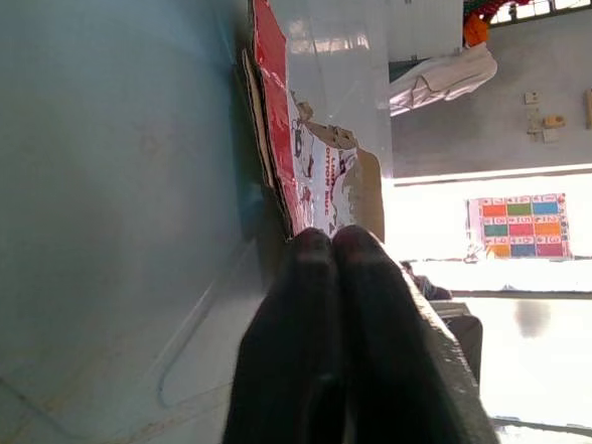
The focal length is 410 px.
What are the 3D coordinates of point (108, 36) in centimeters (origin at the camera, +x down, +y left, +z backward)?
(-3.9, 3.9, -8.3)

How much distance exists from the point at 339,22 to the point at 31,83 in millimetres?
292

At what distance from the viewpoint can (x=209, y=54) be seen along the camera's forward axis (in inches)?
4.77

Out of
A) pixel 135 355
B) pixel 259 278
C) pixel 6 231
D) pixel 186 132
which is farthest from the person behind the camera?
pixel 259 278

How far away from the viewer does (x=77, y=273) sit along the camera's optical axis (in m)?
0.074

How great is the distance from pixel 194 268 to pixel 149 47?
0.057 m

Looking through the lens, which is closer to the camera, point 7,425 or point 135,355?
point 7,425

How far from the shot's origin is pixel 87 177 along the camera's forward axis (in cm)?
7.7

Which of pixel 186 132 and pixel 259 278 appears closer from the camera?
pixel 186 132

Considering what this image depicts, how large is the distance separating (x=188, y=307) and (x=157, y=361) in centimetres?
1.6

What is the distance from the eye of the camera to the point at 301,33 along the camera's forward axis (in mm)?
215

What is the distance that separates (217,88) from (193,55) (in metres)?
0.014

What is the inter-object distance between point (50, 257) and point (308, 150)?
14.8 centimetres

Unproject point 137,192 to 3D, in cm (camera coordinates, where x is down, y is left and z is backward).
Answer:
(-0.7, 3.5, -9.0)

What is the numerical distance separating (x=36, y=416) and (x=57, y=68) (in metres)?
0.060

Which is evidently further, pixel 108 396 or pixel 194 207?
pixel 194 207

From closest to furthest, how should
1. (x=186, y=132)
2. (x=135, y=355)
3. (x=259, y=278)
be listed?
(x=135, y=355) < (x=186, y=132) < (x=259, y=278)

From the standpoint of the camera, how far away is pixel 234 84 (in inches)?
5.32

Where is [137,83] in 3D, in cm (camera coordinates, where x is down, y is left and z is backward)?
(-3.2, 3.6, -9.1)

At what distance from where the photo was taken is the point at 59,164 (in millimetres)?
71

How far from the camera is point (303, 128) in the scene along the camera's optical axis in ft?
0.640

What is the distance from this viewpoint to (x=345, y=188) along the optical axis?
0.814 ft

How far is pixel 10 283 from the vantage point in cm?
6.3
